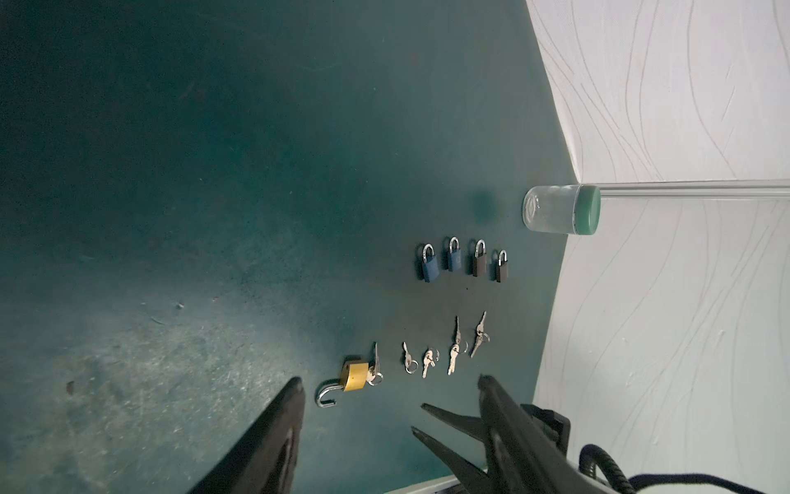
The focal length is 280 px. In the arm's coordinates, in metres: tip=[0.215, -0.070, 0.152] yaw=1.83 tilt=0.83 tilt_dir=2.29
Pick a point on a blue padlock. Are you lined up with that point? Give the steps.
Blue padlock: at (429, 259)
Going straight down, the gripper lands at: (241, 293)
Gap right in the picture ≈ 0.206 m
Gap up in the picture ≈ -0.007 m (measured parallel to the ground, though from here the point appears above the landing spot)
Picture right, in the arm's axes = (cos(yaw), sin(yaw)) = (cos(1.83), sin(1.83)) = (-0.256, 0.967)
Picture up, in the arm's axes = (-sin(yaw), cos(yaw)) = (-0.967, -0.256)
Move = gap right × picture right + gap up × picture up = 0.206 × (-0.256, 0.967) + (-0.007) × (-0.967, -0.256) = (-0.046, 0.201) m
Target = tip + move = (0.215, -0.070) + (-0.046, 0.201) = (0.169, 0.131) m
Distance to move = √((-0.046)² + 0.201²) = 0.206 m
Lined up (within 0.02 m)? 0.206 ≥ 0.02, so no
